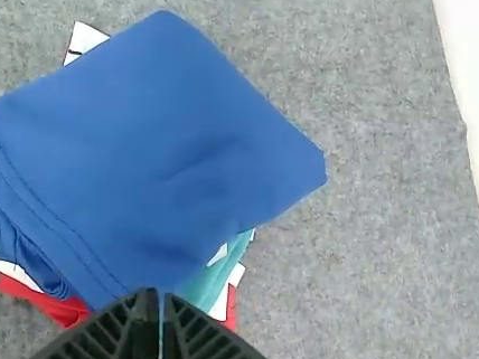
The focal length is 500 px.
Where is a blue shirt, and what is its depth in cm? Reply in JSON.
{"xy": [138, 166], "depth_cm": 26.8}
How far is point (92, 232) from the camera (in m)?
0.245
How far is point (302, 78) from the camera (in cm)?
40.9
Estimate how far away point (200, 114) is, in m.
0.285
